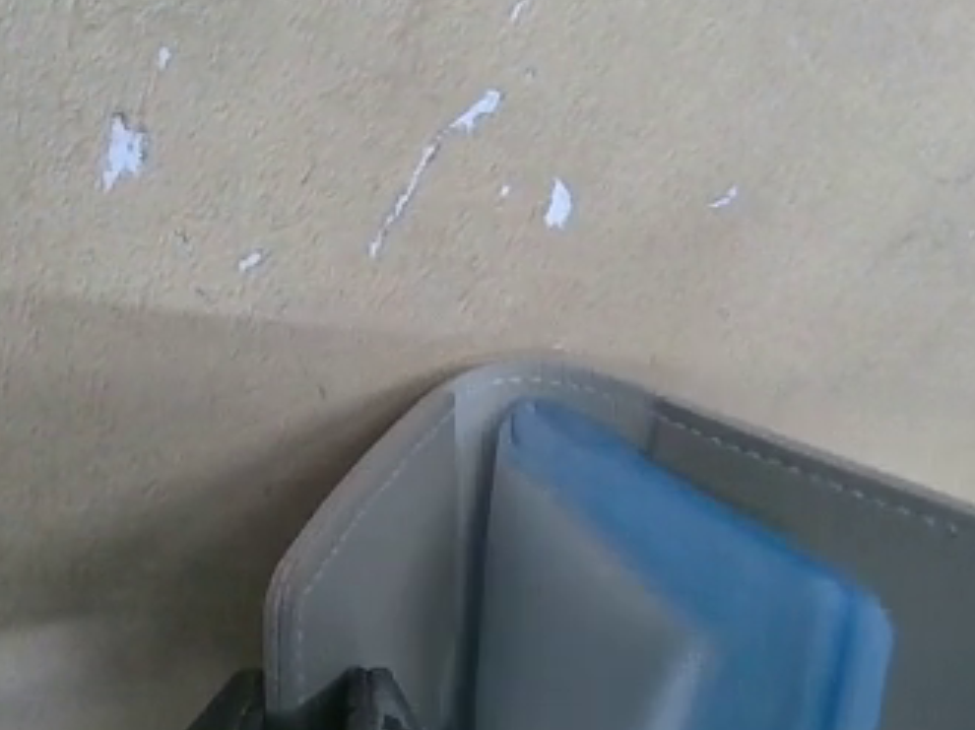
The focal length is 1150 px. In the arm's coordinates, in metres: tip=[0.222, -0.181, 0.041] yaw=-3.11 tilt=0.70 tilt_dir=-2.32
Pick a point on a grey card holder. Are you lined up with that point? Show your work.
Grey card holder: pixel (376, 586)
Going straight down, the gripper lands at: (215, 606)
Gap right in the picture ≈ 0.012 m
Gap up in the picture ≈ 0.011 m
Picture right, in the arm's axes = (cos(yaw), sin(yaw)) = (cos(-3.11), sin(-3.11)) = (-1.000, -0.032)
Picture up, in the arm's axes = (-sin(yaw), cos(yaw)) = (0.032, -1.000)
Move = gap right × picture right + gap up × picture up = 0.012 × (-1.000, -0.032) + 0.011 × (0.032, -1.000) = (-0.012, -0.011) m
New position = tip + move = (0.222, -0.181) + (-0.012, -0.011) = (0.210, -0.192) m
Distance to move = √((-0.012)² + (-0.011)²) = 0.016 m
Lined up (within 0.02 m)? 0.016 < 0.02, so yes
